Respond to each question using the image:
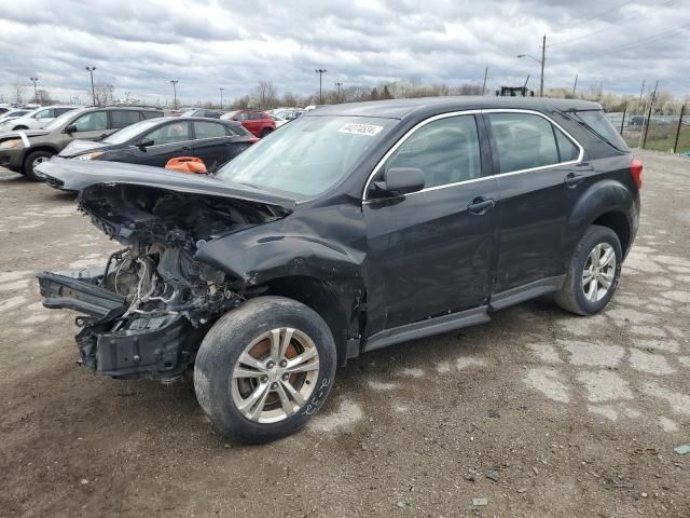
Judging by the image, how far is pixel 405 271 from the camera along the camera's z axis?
11.2 feet

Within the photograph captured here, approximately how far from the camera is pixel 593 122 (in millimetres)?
4703

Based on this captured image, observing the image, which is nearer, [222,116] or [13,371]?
[13,371]

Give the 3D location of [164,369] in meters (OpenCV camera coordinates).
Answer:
(-0.93, 0.57, 2.86)

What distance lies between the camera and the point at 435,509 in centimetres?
254

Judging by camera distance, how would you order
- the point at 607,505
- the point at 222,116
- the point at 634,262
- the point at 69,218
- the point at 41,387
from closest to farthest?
the point at 607,505 → the point at 41,387 → the point at 634,262 → the point at 69,218 → the point at 222,116

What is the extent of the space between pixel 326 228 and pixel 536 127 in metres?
2.09

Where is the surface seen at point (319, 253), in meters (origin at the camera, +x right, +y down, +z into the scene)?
(-0.14, -0.03, 3.02)

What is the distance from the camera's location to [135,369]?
282 cm

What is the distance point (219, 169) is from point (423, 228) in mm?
1762

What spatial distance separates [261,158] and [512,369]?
2331 millimetres

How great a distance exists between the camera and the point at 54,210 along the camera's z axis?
9398 mm

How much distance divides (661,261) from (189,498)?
5.91 m

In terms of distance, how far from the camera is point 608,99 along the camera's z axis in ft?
158

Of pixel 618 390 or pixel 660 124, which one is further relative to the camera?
pixel 660 124

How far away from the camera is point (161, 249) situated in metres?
3.46

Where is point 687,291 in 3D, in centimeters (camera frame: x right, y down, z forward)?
(330, 32, 539)

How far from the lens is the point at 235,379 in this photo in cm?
284

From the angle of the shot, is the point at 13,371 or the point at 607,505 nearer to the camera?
the point at 607,505

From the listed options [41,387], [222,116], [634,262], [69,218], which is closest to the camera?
[41,387]

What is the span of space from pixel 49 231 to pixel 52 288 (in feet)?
16.3

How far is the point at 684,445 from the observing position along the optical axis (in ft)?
9.86

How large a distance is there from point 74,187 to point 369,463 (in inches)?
79.8
